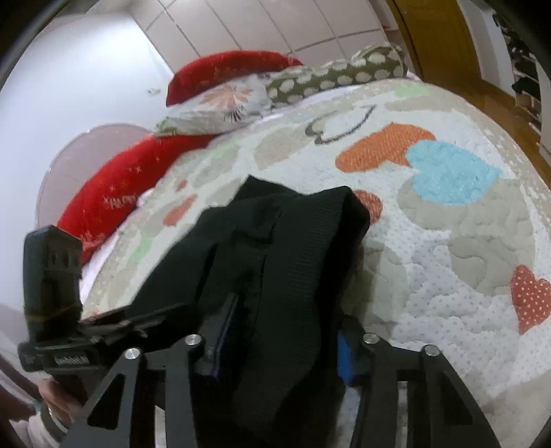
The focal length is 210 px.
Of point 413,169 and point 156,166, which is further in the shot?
point 156,166

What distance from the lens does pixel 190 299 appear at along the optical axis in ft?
0.43

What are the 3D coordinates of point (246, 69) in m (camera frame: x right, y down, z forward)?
(-0.120, -0.686, 0.615)

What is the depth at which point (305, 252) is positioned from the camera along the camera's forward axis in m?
0.11

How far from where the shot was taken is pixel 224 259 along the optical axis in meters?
0.14

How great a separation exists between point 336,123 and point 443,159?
0.613 feet

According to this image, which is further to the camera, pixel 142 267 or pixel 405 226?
pixel 142 267

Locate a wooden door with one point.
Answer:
[434, 38]

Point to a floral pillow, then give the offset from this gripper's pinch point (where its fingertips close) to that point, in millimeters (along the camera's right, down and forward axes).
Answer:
[220, 107], offset (-176, -468, 423)

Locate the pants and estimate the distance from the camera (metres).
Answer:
(276, 262), 0.115 metres

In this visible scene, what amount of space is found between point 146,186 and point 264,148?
1.828 ft

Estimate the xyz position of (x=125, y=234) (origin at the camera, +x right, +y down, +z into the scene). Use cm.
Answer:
(-40.3, -2.7, 46.4)

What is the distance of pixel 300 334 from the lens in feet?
0.31

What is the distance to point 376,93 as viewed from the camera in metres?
0.31

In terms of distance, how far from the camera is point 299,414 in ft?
0.26

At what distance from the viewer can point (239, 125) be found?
0.56m

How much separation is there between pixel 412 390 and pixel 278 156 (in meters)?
0.32

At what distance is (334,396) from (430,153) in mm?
209

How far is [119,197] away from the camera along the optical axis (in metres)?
0.62

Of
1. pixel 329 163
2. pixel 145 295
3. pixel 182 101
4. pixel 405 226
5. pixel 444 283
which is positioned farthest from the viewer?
pixel 182 101

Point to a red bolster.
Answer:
(114, 193)
